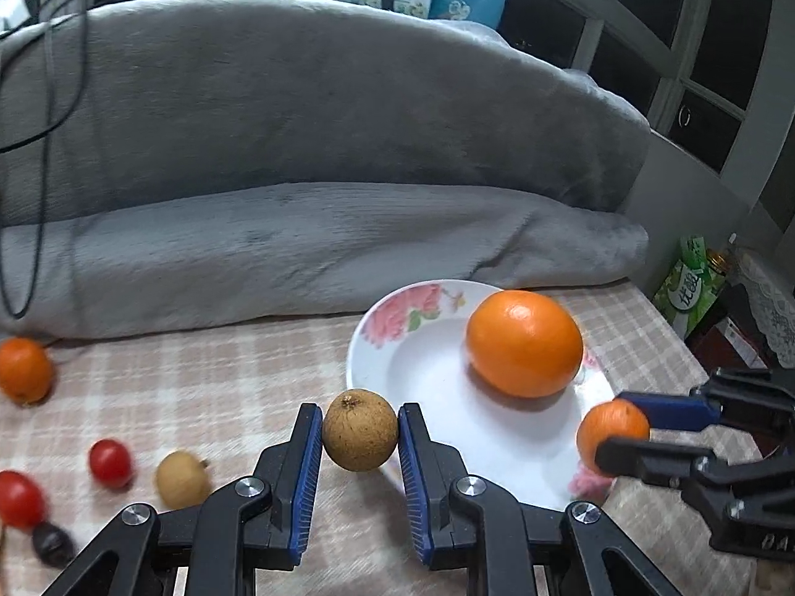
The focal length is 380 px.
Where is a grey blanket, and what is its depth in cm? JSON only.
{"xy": [201, 262], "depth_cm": 20.5}
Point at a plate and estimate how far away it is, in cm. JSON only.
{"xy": [406, 354], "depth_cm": 23.0}
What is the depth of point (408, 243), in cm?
27.1
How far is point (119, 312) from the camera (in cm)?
20.0
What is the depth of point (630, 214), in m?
0.41
